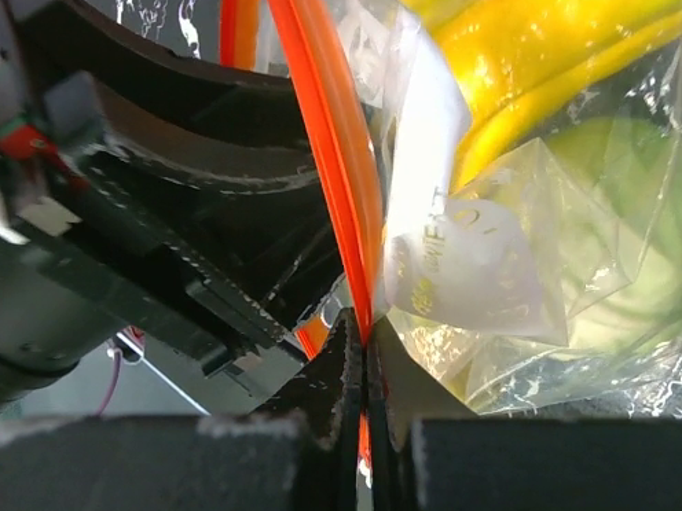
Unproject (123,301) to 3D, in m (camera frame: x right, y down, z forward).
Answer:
(-0.053, 0.011, 0.134)

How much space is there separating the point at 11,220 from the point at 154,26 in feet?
1.347

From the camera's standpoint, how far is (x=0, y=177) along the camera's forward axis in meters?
0.109

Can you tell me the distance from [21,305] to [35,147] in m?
0.047

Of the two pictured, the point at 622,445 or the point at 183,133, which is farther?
the point at 183,133

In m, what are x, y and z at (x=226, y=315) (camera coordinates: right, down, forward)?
(-0.032, 0.017, 0.155)

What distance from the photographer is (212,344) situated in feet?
0.541

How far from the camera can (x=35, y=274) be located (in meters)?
0.134

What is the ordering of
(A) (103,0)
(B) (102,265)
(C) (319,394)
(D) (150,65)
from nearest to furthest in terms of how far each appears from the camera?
(C) (319,394) → (B) (102,265) → (D) (150,65) → (A) (103,0)

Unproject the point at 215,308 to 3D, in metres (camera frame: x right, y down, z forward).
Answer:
(-0.034, 0.014, 0.150)

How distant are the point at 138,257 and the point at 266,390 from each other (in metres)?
0.354

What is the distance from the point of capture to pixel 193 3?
1.386 ft

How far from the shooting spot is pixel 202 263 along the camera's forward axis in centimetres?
13.5

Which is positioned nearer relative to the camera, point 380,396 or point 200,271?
point 380,396

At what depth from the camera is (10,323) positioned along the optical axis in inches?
5.45

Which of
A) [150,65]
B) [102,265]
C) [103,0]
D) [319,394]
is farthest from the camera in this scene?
[103,0]

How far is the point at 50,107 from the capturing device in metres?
0.108

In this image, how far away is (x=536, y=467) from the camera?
0.104ft

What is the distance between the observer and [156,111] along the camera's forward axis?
16.0 cm

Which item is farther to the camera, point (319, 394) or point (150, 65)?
point (150, 65)

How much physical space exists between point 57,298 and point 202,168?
0.176 feet

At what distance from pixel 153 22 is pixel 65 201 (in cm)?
40.9
